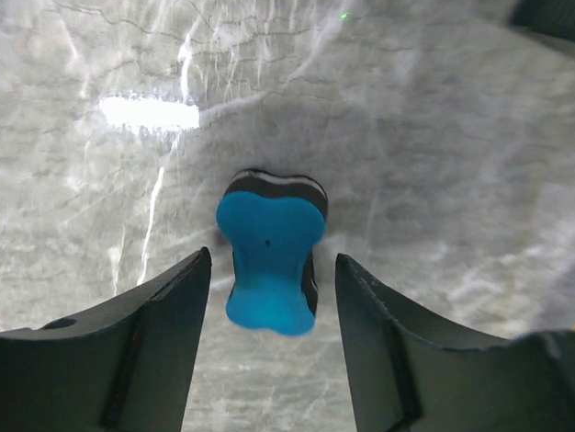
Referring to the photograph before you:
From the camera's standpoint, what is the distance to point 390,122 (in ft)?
0.416

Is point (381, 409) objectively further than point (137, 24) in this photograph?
No

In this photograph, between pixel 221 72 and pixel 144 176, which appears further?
pixel 144 176

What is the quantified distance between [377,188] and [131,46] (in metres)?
0.100

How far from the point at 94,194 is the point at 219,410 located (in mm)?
175

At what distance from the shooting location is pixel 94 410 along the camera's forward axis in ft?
0.217

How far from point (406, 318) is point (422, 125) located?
75mm

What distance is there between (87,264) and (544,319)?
0.230 metres

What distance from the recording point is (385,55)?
114 millimetres

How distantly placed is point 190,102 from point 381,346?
0.321 ft

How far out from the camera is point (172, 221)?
0.152 meters

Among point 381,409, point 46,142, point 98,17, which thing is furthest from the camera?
point 46,142

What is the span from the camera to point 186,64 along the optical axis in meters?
0.117

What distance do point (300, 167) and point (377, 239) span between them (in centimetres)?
4.9

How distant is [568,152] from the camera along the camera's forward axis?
0.132 meters

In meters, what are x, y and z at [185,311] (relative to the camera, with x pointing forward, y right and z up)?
(0.114, -0.033, -0.030)

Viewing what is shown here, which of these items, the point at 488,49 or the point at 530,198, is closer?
the point at 488,49

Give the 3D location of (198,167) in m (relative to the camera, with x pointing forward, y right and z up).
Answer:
(0.138, -0.034, 0.018)

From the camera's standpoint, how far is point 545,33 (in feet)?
0.339

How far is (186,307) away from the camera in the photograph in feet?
0.378

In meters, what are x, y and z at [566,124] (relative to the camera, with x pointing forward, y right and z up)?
(0.126, 0.099, 0.032)

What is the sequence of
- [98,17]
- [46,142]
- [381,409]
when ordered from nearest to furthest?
[381,409] → [98,17] → [46,142]

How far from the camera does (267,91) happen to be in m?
0.121
